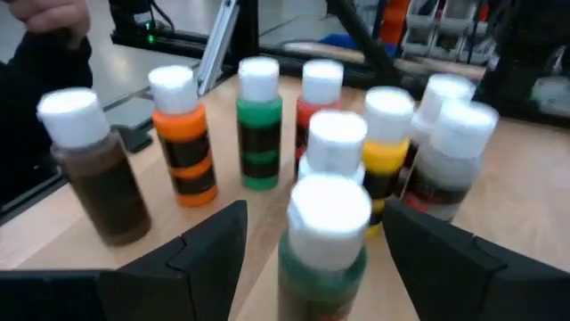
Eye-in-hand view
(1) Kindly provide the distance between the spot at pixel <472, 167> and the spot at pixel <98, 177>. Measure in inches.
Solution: 8.0 inches
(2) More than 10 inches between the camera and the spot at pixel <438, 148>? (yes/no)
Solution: no
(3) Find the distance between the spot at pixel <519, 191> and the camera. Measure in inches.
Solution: 9.7 inches
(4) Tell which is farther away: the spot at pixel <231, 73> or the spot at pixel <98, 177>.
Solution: the spot at pixel <231, 73>
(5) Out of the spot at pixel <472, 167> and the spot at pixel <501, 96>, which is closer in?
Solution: the spot at pixel <472, 167>
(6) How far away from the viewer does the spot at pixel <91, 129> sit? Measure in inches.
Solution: 5.8 inches
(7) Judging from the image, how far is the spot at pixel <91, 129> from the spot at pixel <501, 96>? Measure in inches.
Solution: 16.2 inches
